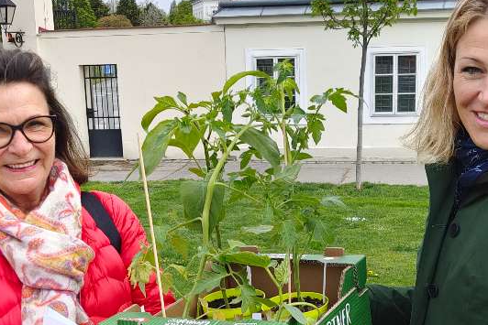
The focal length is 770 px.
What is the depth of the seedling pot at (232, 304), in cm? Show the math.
Edges: (199, 304), (263, 304)
Real size: about 16.3 cm
Apparent size = 263 - 199 = 64 px
Distance = focal length * real size / apparent size = 770 * 16.3 / 64 = 196.1 cm
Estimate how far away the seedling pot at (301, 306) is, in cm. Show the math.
Edges: (268, 304), (327, 307)
Real size: about 15.4 cm
Apparent size = sqrt((327 - 268)^2 + (307 - 304)^2) = 59 px
Distance = focal length * real size / apparent size = 770 * 15.4 / 59 = 201.0 cm
